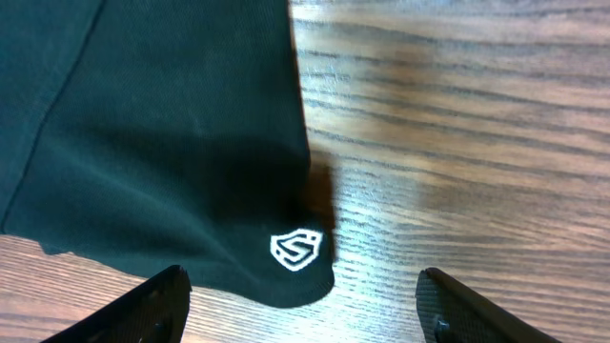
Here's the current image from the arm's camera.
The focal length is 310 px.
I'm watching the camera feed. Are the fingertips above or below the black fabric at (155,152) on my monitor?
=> below
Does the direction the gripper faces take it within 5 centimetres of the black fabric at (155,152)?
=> no
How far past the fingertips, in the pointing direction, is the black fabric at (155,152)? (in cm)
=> 4.5 centimetres
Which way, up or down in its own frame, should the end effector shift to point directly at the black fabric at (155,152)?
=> up
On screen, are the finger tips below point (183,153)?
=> yes
